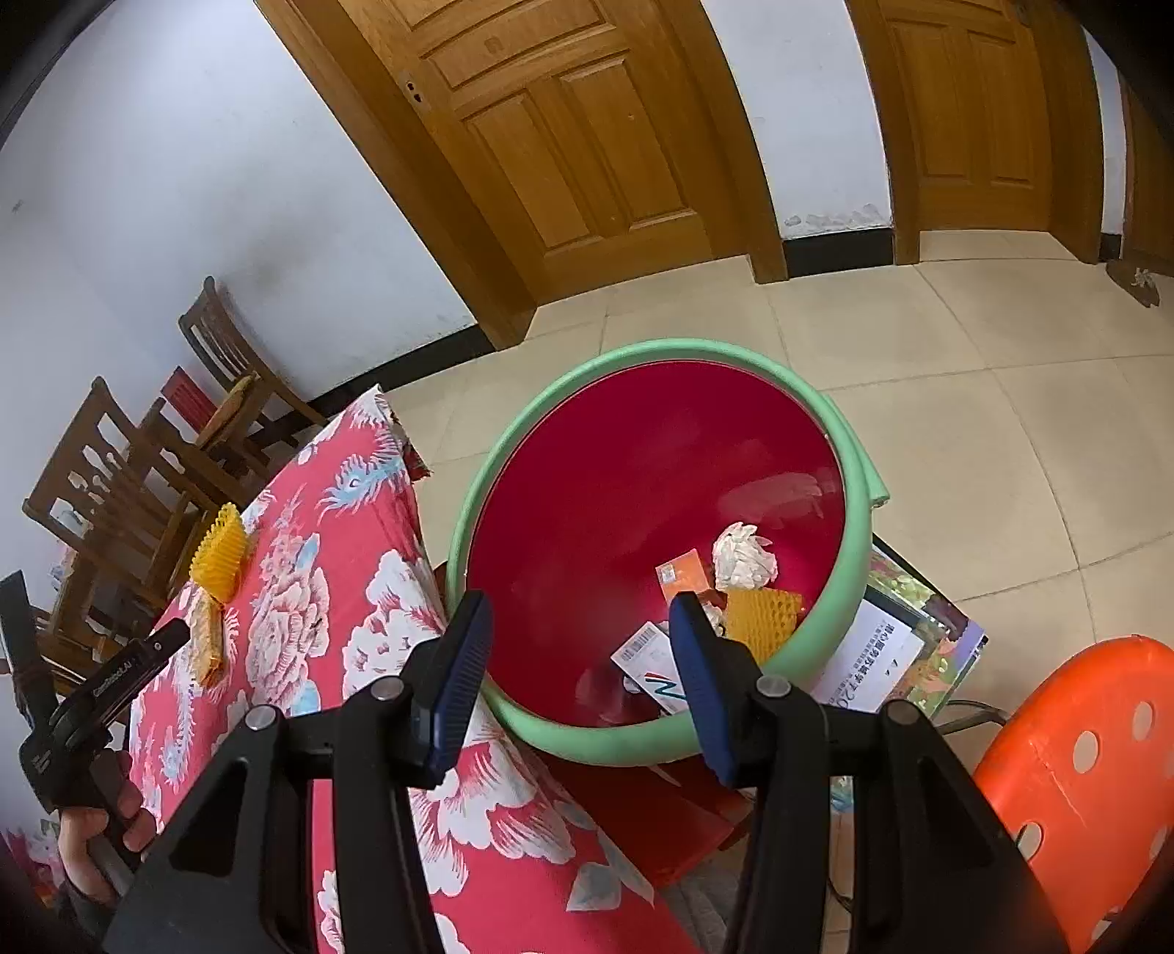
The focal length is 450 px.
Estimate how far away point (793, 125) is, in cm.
75.1
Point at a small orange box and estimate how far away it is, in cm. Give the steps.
Pixel: (682, 574)
Edge pixels: (660, 586), (704, 568)
Span in the image = √((704 − 660)² + (586 − 568)²) = 48 px
Actual span ≈ 4.4 cm
Distance = focal length × actual span / span in the image = 450 × 4.4 / 48 = 41.3 cm
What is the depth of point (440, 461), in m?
1.294
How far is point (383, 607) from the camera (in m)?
0.226
